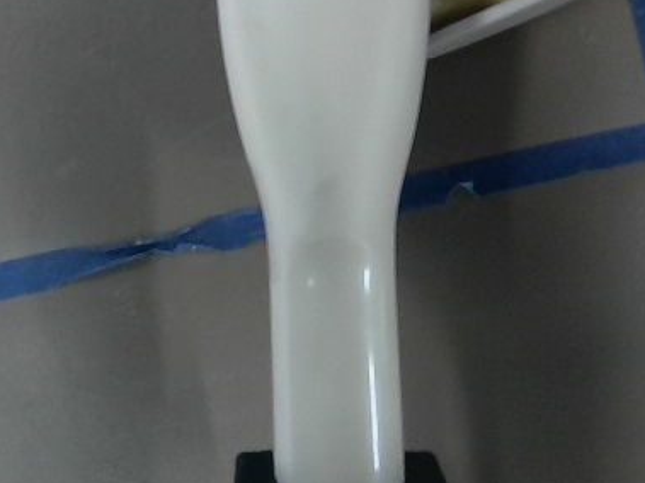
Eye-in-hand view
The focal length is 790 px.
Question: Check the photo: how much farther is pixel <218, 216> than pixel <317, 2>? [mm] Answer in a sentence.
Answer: My estimate is 72 millimetres.

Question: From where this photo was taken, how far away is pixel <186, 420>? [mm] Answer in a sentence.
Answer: I'd say 207 millimetres.

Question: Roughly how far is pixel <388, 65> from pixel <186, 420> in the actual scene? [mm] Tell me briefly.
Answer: Estimated: 114 millimetres.

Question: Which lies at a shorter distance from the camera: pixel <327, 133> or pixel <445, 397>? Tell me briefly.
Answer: Should be pixel <327, 133>.

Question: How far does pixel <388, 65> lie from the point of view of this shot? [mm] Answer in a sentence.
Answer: The depth is 139 millimetres.

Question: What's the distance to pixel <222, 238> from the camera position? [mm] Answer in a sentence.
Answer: It's about 209 millimetres away.

